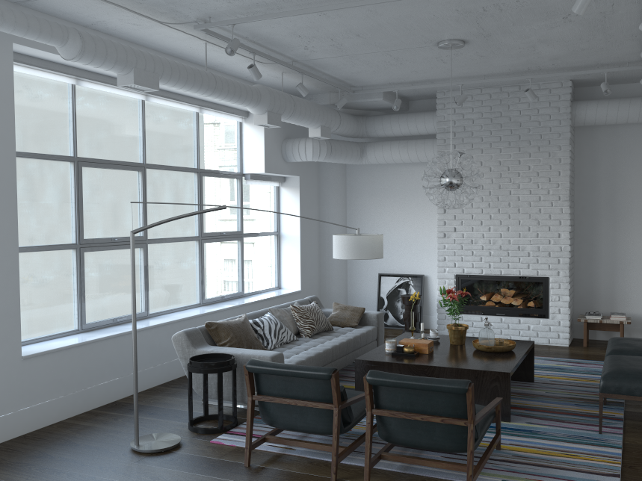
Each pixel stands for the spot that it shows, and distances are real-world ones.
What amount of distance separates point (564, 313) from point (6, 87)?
639cm

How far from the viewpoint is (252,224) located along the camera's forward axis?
138 ft

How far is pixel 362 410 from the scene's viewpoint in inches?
182

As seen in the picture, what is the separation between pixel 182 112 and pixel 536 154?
66.8 feet

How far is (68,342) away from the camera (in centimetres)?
559

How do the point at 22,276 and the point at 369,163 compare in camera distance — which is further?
the point at 22,276

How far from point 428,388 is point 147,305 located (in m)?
3.88

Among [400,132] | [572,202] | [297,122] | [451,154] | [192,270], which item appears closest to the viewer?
[451,154]

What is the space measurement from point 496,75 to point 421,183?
213 centimetres

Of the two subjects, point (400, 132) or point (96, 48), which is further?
point (400, 132)

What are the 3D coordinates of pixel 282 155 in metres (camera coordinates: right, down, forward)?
(-0.50, -1.11, 8.67)

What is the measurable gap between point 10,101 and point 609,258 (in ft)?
22.6

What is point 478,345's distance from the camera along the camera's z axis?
19.1 ft

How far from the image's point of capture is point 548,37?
5.94 metres

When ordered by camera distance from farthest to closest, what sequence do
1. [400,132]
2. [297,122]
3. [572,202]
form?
[400,132], [572,202], [297,122]

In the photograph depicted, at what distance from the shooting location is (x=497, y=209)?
826 centimetres

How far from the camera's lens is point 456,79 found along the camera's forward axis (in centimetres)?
782

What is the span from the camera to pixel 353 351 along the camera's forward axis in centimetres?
671

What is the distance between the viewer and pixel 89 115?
22.2m

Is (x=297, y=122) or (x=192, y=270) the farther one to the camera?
(x=192, y=270)

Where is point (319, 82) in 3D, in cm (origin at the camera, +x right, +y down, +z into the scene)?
(-2, -190, 799)

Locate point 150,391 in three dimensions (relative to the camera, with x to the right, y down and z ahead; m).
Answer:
(-1.59, 1.41, 6.24)

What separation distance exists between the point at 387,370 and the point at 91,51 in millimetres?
3347
